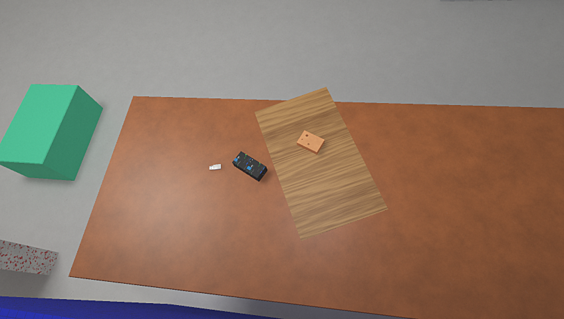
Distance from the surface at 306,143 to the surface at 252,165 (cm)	18
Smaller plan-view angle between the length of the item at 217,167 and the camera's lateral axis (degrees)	5
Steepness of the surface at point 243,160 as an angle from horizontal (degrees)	0
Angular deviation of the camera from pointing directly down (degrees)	26
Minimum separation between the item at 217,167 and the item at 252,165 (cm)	4
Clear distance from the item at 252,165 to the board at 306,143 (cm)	12
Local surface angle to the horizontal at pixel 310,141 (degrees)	2
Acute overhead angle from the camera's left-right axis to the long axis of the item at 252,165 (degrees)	35
